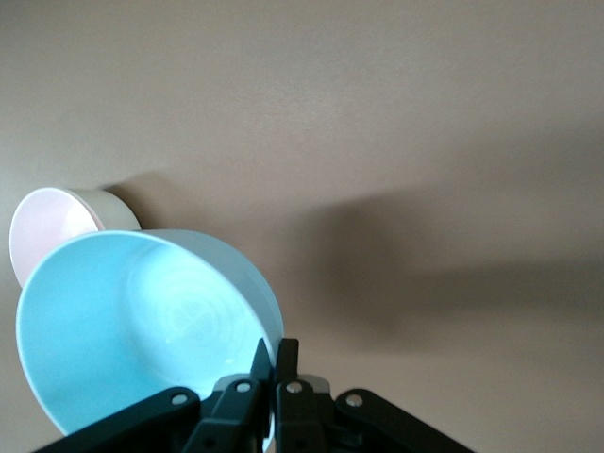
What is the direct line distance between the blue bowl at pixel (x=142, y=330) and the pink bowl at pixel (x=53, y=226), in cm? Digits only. 24.0
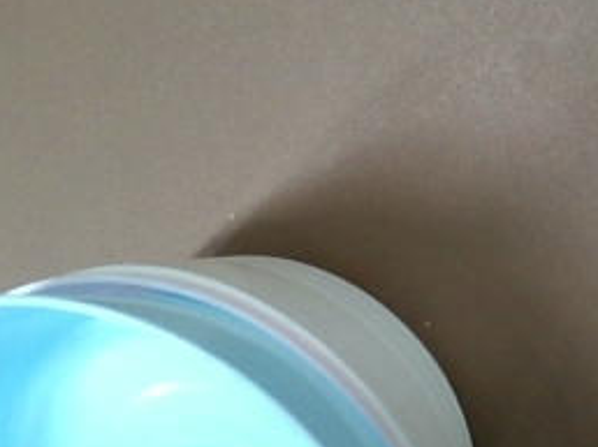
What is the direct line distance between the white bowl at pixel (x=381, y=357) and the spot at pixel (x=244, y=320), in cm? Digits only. 3.3
